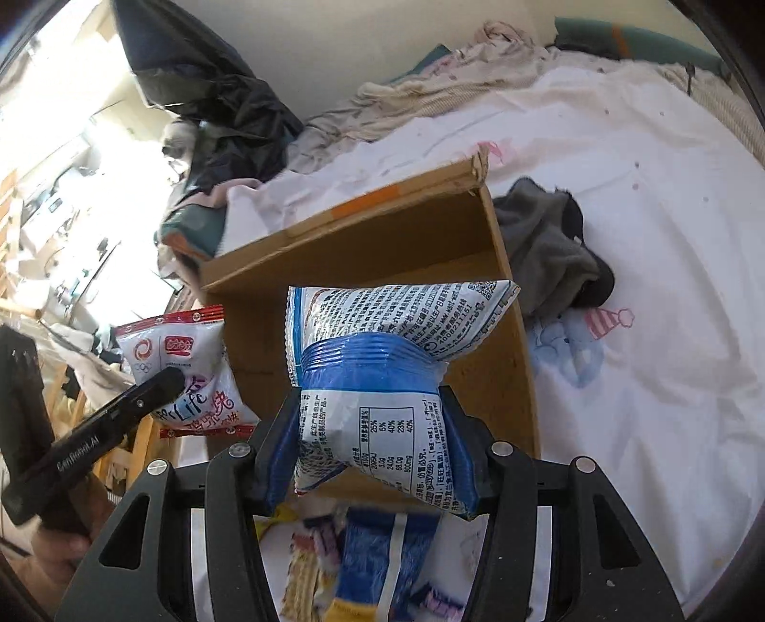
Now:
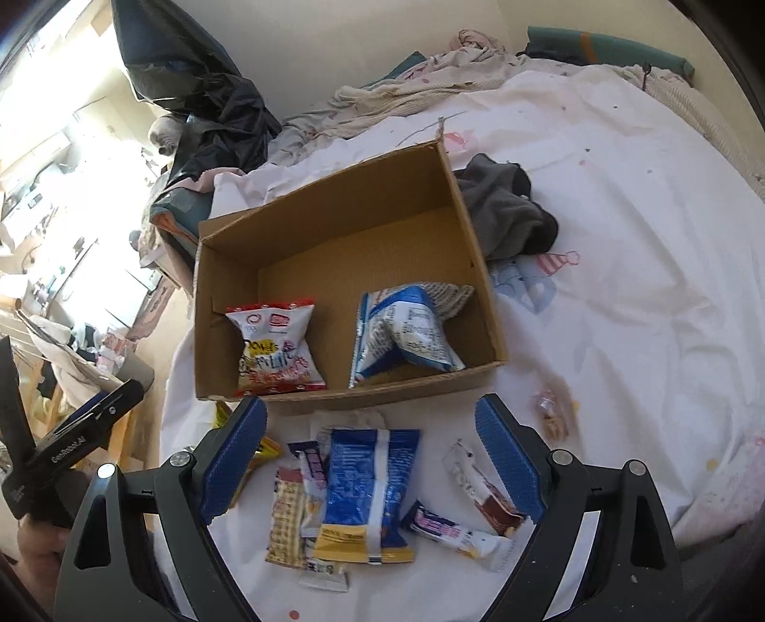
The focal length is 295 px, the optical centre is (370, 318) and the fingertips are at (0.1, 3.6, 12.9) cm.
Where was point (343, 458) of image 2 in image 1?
[358, 539]
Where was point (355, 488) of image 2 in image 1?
[368, 569]
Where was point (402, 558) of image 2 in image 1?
out of view
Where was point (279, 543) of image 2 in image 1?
[293, 603]
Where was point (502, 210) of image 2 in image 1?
[552, 259]
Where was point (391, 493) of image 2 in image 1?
[404, 577]
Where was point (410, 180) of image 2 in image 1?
[447, 224]
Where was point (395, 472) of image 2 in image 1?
[409, 558]
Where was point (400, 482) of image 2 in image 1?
[414, 568]
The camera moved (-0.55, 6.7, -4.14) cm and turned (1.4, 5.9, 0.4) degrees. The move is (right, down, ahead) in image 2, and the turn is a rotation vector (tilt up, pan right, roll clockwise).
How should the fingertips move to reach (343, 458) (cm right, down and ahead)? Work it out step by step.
Match in image 1: (358, 539)
Lens distortion: too large to triangulate
Depth ≈ 22.1 cm
Right of the camera ≈ -2.2 cm
Down from the camera ≈ 11.4 cm
From the fingertips = (right, down, depth) − fingertips = (-2.2, 11.4, 22.1) − (0.1, 3.6, 12.9) = (-2.3, 7.8, 9.2) cm
Between the fingers? no
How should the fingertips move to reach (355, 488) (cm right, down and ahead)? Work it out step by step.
Match in image 1: (368, 569)
Lens distortion: too large to triangulate
Depth ≈ 20.4 cm
Right of the camera ≈ -1.2 cm
Down from the camera ≈ 13.4 cm
From the fingertips = (right, down, depth) − fingertips = (-1.2, 13.4, 20.4) − (0.1, 3.6, 12.9) = (-1.3, 9.8, 7.5) cm
Between the fingers? no
